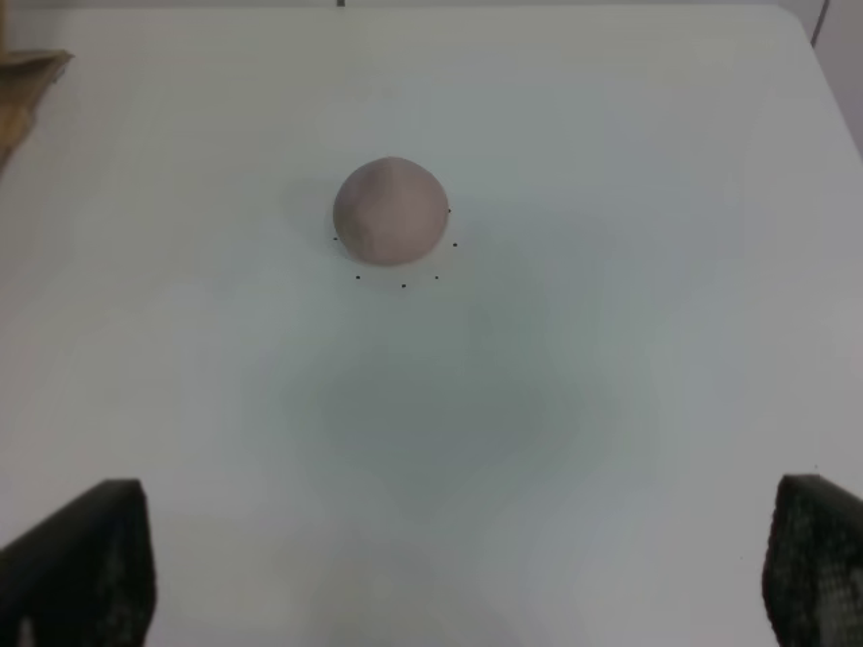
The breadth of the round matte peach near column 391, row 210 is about 7.1 cm.
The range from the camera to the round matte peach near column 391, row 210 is 48.1 cm.
